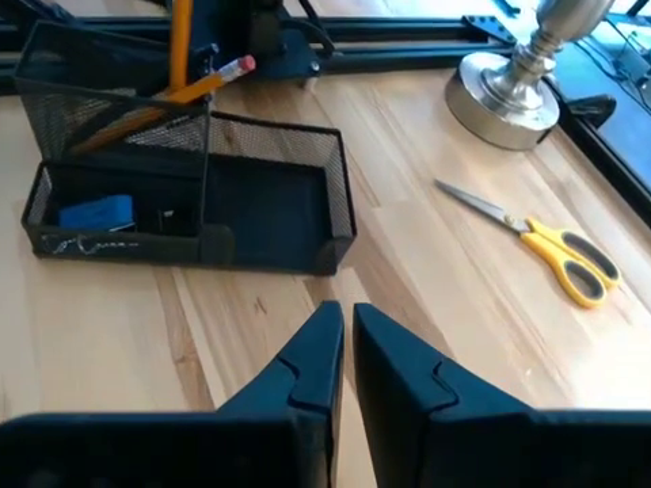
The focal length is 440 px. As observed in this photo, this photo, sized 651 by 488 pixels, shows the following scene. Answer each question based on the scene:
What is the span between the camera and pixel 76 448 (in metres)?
0.034

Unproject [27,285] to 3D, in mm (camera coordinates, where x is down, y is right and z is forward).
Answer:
(26, -186, 266)

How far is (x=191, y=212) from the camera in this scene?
0.307 meters

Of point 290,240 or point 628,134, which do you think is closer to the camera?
point 290,240

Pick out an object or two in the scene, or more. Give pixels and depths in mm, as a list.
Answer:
- organizer (189, 204): 306 mm

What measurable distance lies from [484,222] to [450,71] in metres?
0.232

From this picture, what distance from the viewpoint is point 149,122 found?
26.8 cm

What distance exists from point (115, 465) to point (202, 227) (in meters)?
0.245

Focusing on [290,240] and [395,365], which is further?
[290,240]

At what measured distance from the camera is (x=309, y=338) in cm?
8.3

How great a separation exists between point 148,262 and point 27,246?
0.076m

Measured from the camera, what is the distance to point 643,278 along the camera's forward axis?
0.442 metres

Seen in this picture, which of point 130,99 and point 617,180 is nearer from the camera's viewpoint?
point 130,99

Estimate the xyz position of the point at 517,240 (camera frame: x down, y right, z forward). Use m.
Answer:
(-0.003, 0.179, 0.417)

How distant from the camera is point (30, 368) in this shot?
0.242 metres

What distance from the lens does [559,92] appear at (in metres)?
0.549

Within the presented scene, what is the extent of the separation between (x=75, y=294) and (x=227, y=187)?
13.5 centimetres

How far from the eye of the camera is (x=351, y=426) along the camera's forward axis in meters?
0.279
